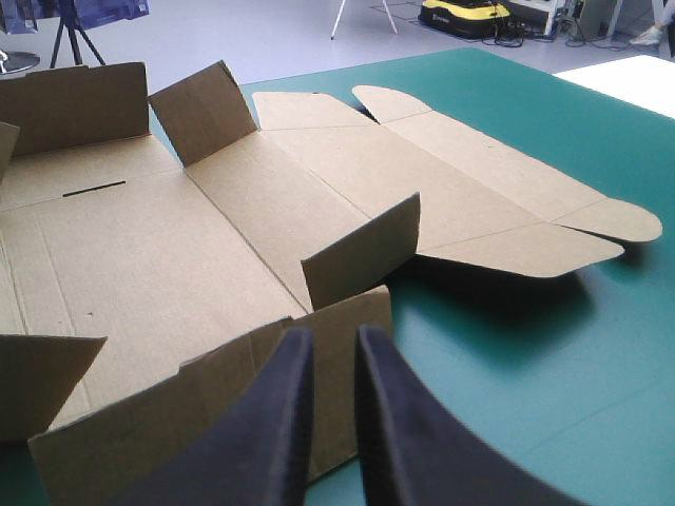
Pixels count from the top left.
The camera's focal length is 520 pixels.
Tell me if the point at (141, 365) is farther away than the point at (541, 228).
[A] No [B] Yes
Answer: A
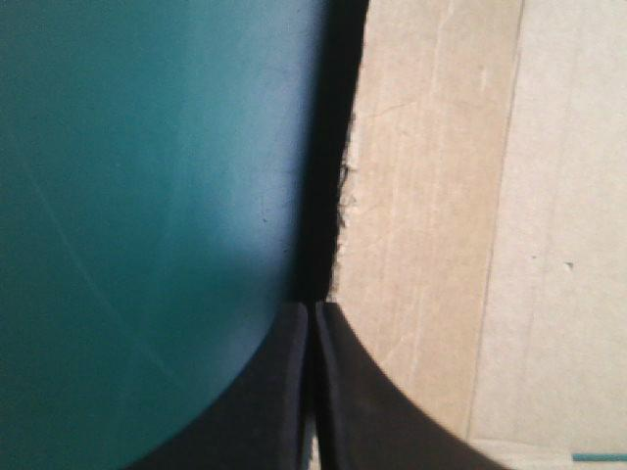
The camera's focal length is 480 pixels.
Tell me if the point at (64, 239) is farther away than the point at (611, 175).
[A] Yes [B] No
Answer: B
